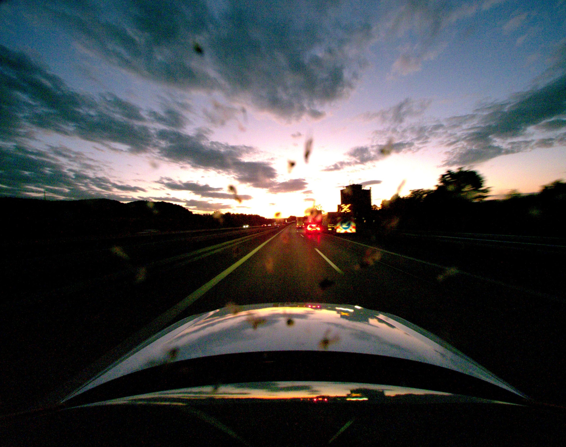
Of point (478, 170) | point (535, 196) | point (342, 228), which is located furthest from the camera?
point (535, 196)

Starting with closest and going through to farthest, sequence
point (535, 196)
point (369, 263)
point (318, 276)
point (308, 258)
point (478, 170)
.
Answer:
point (318, 276)
point (369, 263)
point (308, 258)
point (478, 170)
point (535, 196)

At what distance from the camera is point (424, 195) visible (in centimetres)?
5891

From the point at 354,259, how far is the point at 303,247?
516cm

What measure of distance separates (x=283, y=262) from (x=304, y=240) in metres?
11.4

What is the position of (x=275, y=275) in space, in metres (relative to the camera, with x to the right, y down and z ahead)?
(-0.34, 1.56, 6.31)

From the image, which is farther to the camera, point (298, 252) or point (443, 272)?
point (298, 252)

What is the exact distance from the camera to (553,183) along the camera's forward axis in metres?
44.5

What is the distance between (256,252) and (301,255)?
275 centimetres

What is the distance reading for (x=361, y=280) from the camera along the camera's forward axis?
5.63 m

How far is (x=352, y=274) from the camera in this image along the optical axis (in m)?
6.27

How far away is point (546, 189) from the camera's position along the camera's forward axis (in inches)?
1762

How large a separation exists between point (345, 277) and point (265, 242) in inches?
480

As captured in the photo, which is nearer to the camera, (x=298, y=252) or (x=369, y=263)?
(x=369, y=263)

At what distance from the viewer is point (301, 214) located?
249ft

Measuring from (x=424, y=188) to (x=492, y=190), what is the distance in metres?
21.9

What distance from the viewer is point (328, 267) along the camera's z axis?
7.27m

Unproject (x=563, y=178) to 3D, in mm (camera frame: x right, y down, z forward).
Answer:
(57737, -9058, 44277)

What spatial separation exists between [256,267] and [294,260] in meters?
1.87

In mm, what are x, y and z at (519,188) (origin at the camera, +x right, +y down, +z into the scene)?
(69451, -10014, 63328)

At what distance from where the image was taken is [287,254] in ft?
35.1

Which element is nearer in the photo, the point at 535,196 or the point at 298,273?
the point at 298,273

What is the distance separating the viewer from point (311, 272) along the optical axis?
666cm
